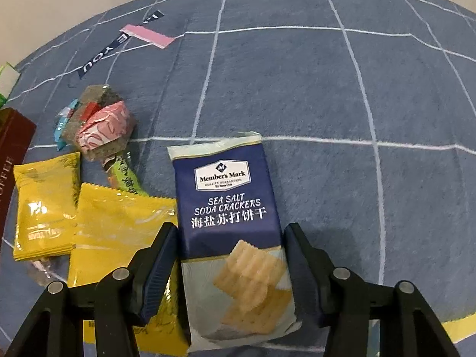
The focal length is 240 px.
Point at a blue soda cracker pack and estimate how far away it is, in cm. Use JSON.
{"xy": [237, 283], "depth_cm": 9.6}
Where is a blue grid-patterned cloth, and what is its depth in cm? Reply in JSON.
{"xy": [394, 116], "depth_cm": 13.7}
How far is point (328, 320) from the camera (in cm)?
5.8
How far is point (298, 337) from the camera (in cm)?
9.9
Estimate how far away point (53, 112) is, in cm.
23.5
